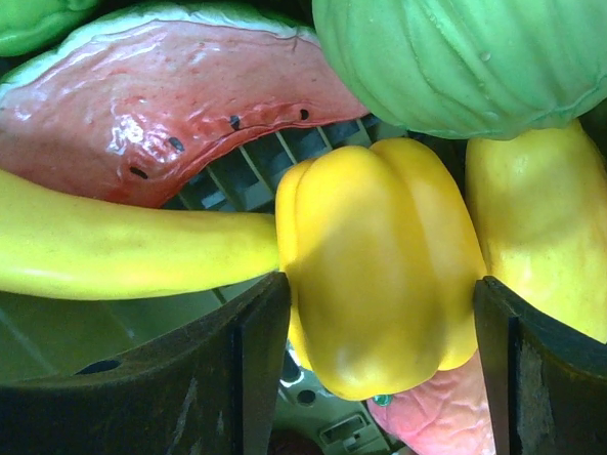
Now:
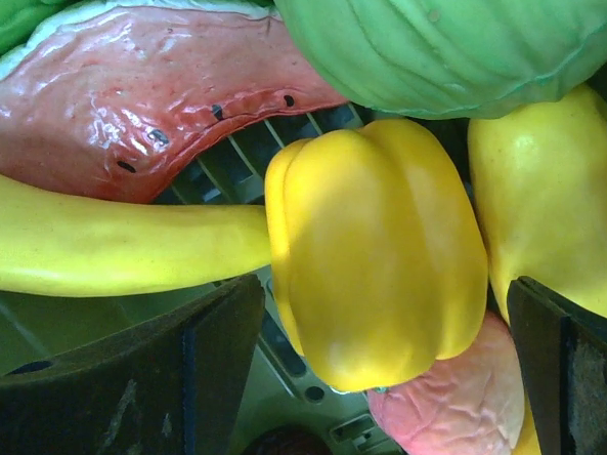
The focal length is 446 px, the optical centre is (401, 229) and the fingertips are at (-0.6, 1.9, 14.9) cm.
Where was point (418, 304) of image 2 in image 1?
[422, 311]
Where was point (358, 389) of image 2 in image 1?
[366, 396]
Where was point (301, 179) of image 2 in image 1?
[313, 191]
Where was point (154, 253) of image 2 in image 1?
[166, 257]
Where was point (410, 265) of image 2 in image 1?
[415, 274]
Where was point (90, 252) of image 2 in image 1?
[105, 255]
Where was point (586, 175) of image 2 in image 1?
[578, 190]
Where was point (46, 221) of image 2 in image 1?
[62, 223]
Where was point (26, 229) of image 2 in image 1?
[41, 230]
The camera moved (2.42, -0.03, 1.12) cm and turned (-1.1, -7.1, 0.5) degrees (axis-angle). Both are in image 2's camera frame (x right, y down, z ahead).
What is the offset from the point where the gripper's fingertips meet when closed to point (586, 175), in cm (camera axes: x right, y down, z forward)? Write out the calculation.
In image 1: (578, 190)
Lens distortion: small
Corrected for the turn = (578, 190) rotated by (1.1, 7.1, -0.5) degrees = (646, 177)
Parallax in x = 646 − 586 = 60 px
Pixels from centre = 646 − 401 = 245 px
Depth = (focal length × move right − pixels from centre × move ahead) ÷ parallax = (446 × 2.42 − 245 × 1.12) ÷ 60 = (1079.32 − 274.4) ÷ 60 = 804.92 ÷ 60 = 13.4 cm
Right of the camera = (x − centre x) × depth ÷ focal length = (586 − 401) × 13.4 ÷ 446 = 5.6 cm
Down from the camera = (y − centre y) × depth ÷ focal length = (175 − 229) × 13.4 ÷ 446 = -1.6 cm
From the fingertips = (right, down, depth) − fingertips = (5.6, -1.6, 13.4) − (-0.6, 1.9, 14.9) = (6.2, -3.5, -1.5) cm
Between the fingers? no
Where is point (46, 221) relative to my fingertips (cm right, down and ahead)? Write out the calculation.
In image 1: (62, 223)
Lens distortion: small
Corrected for the turn = (62, 223) rotated by (1.1, 7.1, -0.5) degrees = (142, 218)
Parallax in x = 142 − 46 = 96 px
Pixels from centre = 142 − 401 = -259 px
Depth = (focal length × move right − pixels from centre × move ahead) ÷ parallax = (446 × 2.42 − (-259) × 1.12) ÷ 96 = (1079.32 − (-290.08)) ÷ 96 = 1369.4 ÷ 96 = 14.3 cm
Right of the camera = (x − centre x) × depth ÷ focal length = (46 − 401) × 14.3 ÷ 446 = -11.4 cm
Down from the camera = (y − centre y) × depth ÷ focal length = (221 − 229) × 14.3 ÷ 446 = -0.3 cm
From the fingertips = (right, down, depth) − fingertips = (-11.4, -0.3, 14.3) − (-0.6, 1.9, 14.9) = (-10.8, -2.2, -0.6) cm
Between the fingers? no
